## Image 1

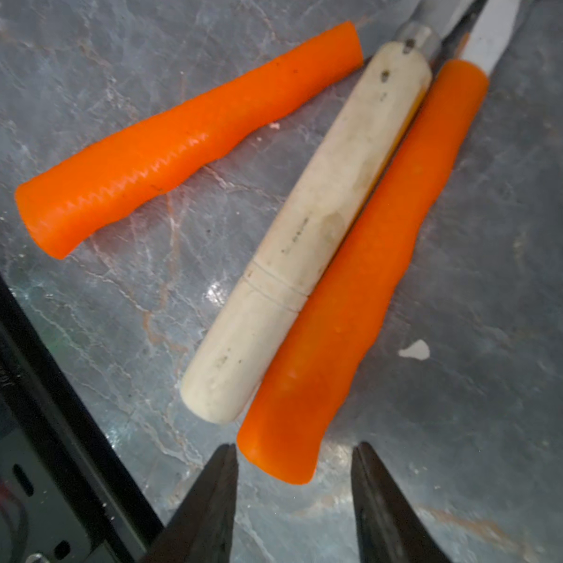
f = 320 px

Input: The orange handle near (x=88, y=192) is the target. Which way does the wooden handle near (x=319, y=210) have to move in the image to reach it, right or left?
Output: left
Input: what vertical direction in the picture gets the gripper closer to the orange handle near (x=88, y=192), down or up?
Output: up
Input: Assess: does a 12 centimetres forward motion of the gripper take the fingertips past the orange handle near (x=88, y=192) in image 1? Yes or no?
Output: yes
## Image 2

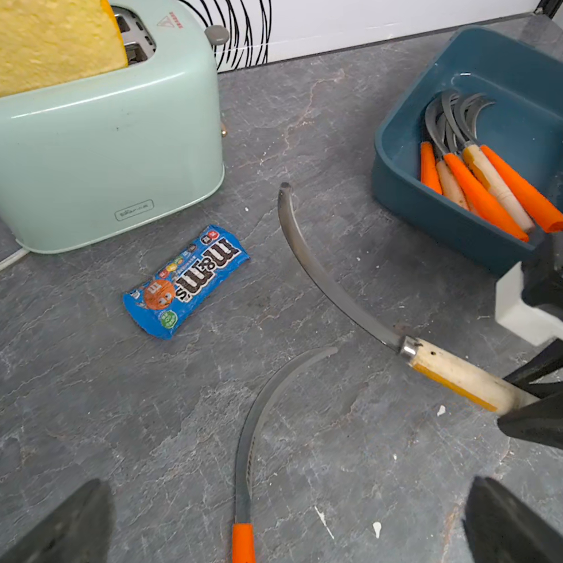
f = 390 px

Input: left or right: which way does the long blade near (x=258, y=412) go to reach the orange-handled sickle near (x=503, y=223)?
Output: right
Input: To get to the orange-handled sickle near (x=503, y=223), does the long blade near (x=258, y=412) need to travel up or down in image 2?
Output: up
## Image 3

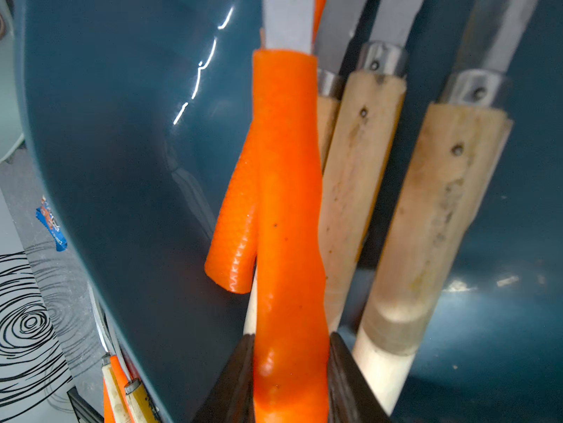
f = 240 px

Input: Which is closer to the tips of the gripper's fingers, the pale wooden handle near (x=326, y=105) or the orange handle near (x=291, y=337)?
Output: the orange handle
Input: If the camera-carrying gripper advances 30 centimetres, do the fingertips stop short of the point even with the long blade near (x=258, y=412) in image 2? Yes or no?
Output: no
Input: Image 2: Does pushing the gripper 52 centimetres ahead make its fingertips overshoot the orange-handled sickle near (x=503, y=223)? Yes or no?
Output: yes
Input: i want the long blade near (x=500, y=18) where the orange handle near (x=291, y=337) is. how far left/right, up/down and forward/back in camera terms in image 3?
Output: left by 5.5 centimetres, down by 8.6 centimetres, forward by 1.6 centimetres
